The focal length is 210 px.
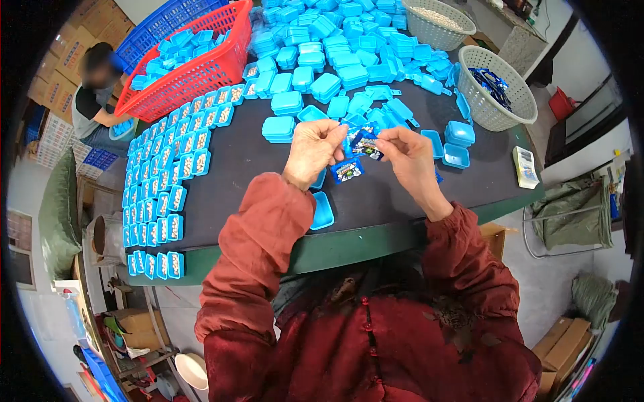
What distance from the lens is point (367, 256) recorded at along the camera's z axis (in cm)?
33.1

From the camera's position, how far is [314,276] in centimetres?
48.8

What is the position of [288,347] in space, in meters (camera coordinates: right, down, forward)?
(-0.047, 0.181, 0.216)

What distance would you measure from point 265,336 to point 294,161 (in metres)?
0.23

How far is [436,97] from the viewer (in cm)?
38.4

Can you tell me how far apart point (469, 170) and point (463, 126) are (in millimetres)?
92

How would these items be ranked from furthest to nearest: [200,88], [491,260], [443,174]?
[200,88] → [443,174] → [491,260]

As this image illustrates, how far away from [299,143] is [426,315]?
0.913 ft

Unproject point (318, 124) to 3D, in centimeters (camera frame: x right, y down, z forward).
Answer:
(-0.9, -11.2, 26.6)

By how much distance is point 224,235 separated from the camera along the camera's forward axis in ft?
0.88

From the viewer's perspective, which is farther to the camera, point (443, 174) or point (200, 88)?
point (200, 88)

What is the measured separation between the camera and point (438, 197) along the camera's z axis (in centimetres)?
24.3

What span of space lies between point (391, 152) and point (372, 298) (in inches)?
8.00

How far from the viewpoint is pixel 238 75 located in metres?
0.41

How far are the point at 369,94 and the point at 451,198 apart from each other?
0.27 m

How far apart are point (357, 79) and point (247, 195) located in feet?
1.03

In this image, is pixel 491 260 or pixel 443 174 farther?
pixel 443 174

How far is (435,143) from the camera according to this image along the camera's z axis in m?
0.35

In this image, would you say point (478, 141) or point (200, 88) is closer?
point (478, 141)

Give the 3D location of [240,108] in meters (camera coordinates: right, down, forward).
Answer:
(-0.200, -0.231, 0.421)

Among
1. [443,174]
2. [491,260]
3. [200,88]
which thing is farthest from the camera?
[200,88]

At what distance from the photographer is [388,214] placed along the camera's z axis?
1.115 feet

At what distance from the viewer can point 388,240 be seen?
0.33 meters
